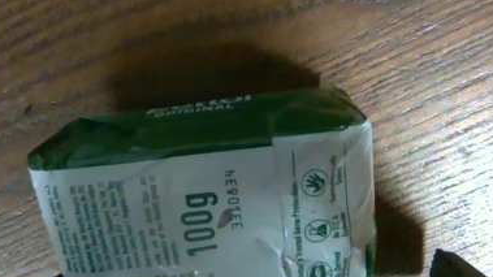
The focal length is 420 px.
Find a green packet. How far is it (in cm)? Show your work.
Location: (206, 197)
Endpoints: (50, 236), (373, 223)
Apparent size = √((373 - 50)² + (236 - 223)²) = 323 px
Real size ≈ 5.2 cm
Distance = focal length · real size / apparent size = 420 · 5.2 / 323 = 6.8 cm
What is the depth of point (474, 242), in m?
0.10
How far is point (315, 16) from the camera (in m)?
0.09
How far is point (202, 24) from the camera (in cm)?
8.7
